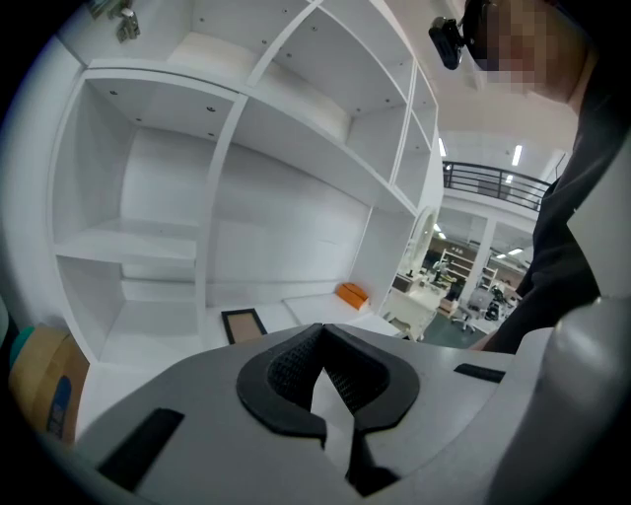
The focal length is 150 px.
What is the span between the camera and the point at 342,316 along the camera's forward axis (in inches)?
23.35

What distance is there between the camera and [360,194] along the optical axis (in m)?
0.57

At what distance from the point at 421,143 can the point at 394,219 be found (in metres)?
0.37

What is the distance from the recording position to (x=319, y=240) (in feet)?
2.06

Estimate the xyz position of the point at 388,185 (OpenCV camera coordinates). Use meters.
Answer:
(0.202, -0.192, 0.388)

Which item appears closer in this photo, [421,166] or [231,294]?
[231,294]

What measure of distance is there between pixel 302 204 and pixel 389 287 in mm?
541

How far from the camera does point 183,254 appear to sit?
18.0cm

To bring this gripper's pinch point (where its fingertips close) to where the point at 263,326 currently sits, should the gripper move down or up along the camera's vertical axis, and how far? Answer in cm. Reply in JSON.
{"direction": "down", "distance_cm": 17.6}

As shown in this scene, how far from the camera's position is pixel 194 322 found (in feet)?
1.05

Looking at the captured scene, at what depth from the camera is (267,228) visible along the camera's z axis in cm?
47.9

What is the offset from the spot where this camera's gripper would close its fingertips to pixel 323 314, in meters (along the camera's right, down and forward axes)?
(0.012, 0.196, 0.464)

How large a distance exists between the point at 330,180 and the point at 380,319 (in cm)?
65.8

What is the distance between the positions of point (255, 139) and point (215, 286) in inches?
17.31

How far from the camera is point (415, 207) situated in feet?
1.85

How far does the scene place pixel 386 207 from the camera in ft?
2.07

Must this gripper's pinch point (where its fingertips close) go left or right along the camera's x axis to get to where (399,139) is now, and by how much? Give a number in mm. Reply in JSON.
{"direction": "right", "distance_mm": 236}

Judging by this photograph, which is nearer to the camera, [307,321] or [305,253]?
[307,321]

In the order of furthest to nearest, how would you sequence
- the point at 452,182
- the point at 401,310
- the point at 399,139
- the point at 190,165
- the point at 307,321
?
the point at 452,182 > the point at 401,310 > the point at 307,321 > the point at 399,139 > the point at 190,165

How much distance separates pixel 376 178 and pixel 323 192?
25.1cm

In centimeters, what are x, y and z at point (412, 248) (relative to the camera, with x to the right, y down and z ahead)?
(88.0, -4.0, 126.9)

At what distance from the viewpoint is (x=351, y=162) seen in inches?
11.94

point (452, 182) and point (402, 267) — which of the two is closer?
point (402, 267)

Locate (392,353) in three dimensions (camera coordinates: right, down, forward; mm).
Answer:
(36, 49, 60)

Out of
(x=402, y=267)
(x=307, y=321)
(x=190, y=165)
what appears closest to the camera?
(x=190, y=165)

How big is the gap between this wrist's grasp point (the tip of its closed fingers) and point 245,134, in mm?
400

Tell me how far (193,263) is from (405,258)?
1520 mm
